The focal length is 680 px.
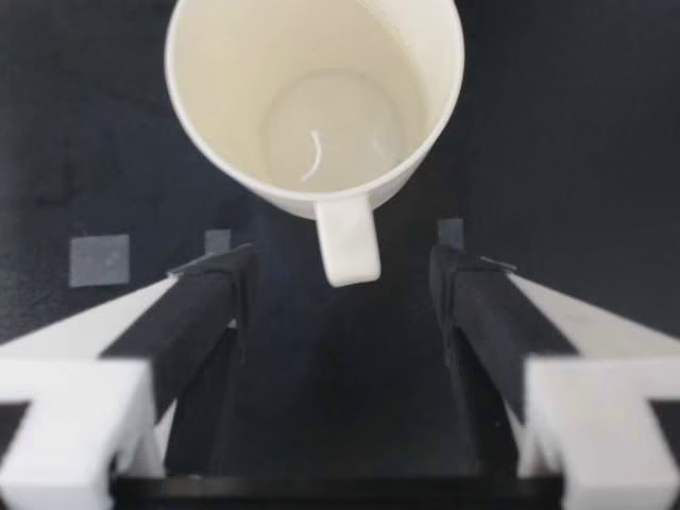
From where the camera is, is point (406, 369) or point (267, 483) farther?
point (406, 369)

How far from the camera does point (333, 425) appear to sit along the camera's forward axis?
25.3 centimetres

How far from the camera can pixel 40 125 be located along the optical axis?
0.269m

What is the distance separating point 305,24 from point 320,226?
0.084 m

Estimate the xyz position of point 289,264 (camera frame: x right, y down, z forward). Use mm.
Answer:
(-18, 0, 261)

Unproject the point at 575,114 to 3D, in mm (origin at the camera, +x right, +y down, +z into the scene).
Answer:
(93, -59, 263)

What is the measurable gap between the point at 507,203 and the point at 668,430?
0.207 metres

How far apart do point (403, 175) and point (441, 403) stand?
10.0cm

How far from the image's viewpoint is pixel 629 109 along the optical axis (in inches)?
10.33

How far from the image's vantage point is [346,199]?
18.3 cm

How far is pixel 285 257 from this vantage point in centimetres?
26.1

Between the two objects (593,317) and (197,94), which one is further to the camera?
(197,94)

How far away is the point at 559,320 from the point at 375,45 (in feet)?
0.585

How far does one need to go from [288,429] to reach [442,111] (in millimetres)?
135

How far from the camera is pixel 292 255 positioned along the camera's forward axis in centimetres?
26.1

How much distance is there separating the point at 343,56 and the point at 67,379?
20.8 cm

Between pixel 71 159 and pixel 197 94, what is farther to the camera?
pixel 71 159

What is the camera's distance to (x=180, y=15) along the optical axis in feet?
0.604

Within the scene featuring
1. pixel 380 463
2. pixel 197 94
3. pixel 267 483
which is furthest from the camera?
pixel 380 463

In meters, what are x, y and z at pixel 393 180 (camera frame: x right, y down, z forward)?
(0.015, -0.023, 0.184)

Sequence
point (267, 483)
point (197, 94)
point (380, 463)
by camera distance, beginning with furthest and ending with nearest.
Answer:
1. point (380, 463)
2. point (197, 94)
3. point (267, 483)

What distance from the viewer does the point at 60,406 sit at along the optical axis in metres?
0.064

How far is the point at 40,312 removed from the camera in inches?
10.29
